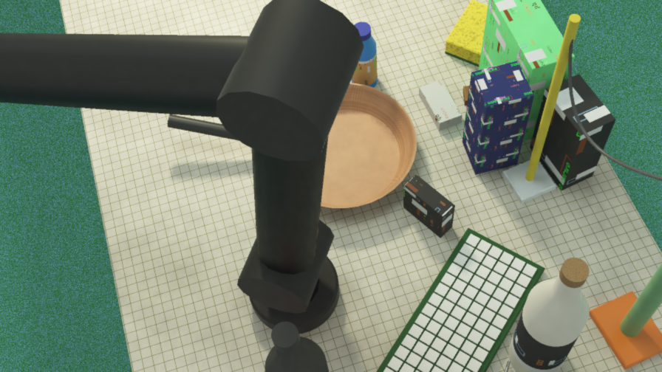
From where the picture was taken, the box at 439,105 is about 1.4 meters away.
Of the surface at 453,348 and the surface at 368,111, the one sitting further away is the surface at 368,111.
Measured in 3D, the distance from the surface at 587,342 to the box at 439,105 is 0.4 meters.
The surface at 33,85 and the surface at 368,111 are 0.7 meters apart.
